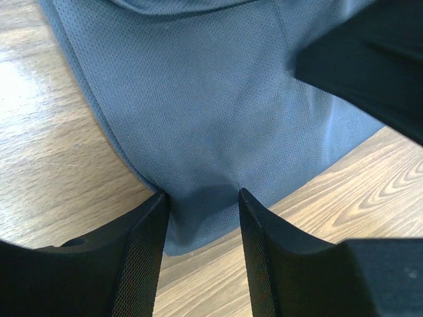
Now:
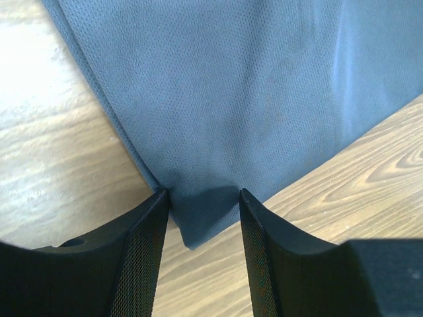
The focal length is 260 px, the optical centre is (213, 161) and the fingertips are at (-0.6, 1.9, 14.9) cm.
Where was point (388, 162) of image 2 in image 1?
[350, 206]
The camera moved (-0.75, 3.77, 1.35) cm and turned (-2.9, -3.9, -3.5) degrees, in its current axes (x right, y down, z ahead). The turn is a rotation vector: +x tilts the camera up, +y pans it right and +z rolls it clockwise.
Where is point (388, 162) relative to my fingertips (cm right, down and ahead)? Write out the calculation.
In image 1: (350, 206)
Lens distortion: small
With the camera's turn undone = (350, 206) rotated by (2.9, 3.9, 3.5) degrees = (369, 203)
Parallax in y = 203 − 162 = 41 px
Pixels from centre = 203 − 161 = 42 px
Depth = (focal length × move down − pixels from centre × move ahead) / parallax = (260 × 3.77 − 42 × 1.35) / 41 = (980.2 − 56.7) / 41 = 923.5 / 41 = 22.5 cm
Right of the camera ≈ 15.4 cm
Down from the camera ≈ 0.0 cm
From the fingertips = (right, down, depth) − fingertips = (15.4, 0.0, 22.5) − (-0.6, 1.9, 14.9) = (16.0, -1.9, 7.6) cm
If I closed now, would that point be between the fingertips? no
